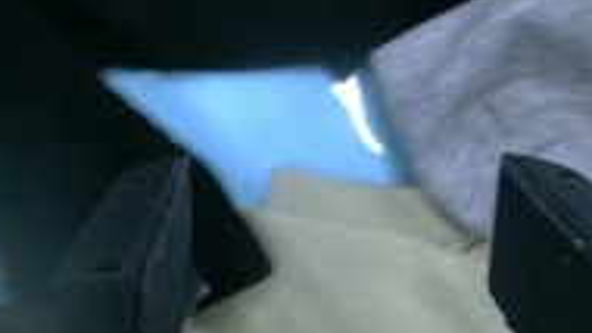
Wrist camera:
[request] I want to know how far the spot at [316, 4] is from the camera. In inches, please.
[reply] Around 7.3 in.
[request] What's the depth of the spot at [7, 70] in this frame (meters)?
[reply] Roughly 0.166 m.
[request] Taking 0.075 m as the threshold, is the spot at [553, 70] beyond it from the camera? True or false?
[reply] True
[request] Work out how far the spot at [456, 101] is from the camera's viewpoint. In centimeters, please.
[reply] 17.7 cm or so.
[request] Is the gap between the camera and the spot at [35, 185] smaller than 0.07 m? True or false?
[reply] False
